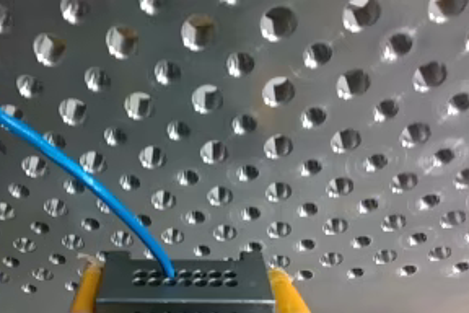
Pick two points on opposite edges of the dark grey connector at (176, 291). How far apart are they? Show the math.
True size ≈ 4.2 cm
Edges: (93, 291), (272, 291)
Size in the image = 272 − 93 = 179 px
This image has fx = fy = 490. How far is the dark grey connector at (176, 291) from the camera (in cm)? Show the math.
Depth = focal length × true size / size in the image = 490 × 4.2 / 179 = 11.5 cm
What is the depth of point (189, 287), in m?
0.115
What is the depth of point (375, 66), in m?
0.131
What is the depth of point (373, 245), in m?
0.186
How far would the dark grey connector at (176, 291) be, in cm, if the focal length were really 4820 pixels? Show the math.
Depth = focal length × true size / size in the image = 4820 × 4.2 / 179 = 113.1 cm
